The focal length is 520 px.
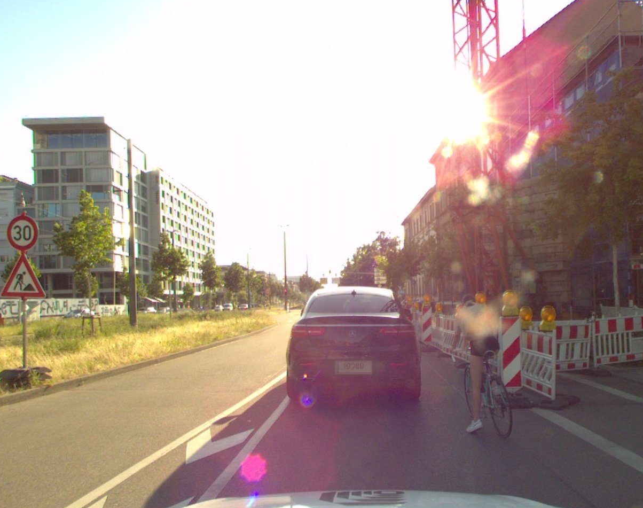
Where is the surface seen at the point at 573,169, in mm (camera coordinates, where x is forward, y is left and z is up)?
(11349, -5635, 1839)

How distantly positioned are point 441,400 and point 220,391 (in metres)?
3.62

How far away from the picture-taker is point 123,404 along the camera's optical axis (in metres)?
7.65

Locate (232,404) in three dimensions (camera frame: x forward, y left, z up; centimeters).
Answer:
(762, 131, -220)

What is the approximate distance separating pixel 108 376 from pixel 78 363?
1.20m

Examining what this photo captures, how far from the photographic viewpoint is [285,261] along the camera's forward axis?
7473 centimetres

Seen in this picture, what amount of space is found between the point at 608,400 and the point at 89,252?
65.6ft

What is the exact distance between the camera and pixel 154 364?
12375mm

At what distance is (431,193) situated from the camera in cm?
5230

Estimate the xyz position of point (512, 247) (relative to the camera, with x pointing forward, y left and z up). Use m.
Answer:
(16.77, -6.35, 0.18)

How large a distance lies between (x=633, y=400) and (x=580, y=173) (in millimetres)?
5864

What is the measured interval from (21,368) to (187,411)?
19.3 ft

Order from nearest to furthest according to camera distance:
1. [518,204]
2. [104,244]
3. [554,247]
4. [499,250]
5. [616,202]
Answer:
[616,202], [499,250], [554,247], [518,204], [104,244]

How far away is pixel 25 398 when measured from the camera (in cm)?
838

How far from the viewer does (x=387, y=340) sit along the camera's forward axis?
6.97 metres

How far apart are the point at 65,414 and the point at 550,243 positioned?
1390 centimetres

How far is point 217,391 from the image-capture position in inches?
340

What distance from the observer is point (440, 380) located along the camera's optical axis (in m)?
9.36

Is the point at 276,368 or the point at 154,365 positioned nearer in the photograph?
the point at 276,368

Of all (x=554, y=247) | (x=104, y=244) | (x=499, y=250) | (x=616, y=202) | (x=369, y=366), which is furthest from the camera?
(x=104, y=244)

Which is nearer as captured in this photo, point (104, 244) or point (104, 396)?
point (104, 396)

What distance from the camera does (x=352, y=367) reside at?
22.8 feet

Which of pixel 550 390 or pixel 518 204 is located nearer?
pixel 550 390
